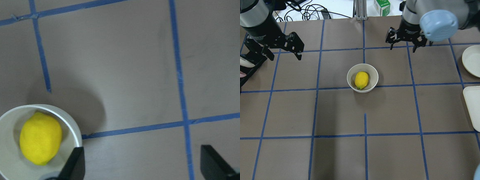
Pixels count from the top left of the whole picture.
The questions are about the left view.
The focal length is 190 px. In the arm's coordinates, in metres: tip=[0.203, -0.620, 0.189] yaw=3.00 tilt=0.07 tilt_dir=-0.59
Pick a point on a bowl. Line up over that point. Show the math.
Bowl: pixel (75, 127)
Where the gripper would land: (140, 104)
Gap right in the picture: about -0.107 m
Gap up in the picture: about -0.027 m
Picture right, in the arm's axes = (cos(yaw), sin(yaw)) = (cos(3.00), sin(3.00)) = (-0.990, 0.141)
Picture up, in the arm's axes = (-sin(yaw), cos(yaw)) = (-0.141, -0.990)
Move = gap right * picture right + gap up * picture up = -0.107 * (-0.990, 0.141) + (-0.027) * (-0.141, -0.990) = (0.110, 0.012) m
Target = tip + move = (0.203, -0.620) + (0.110, 0.012) = (0.313, -0.608) m
Distance to move = sqrt(0.110^2 + 0.012^2) = 0.111 m
Lined up to begin with (within 0.02 m)? 0.111 >= 0.02, so no
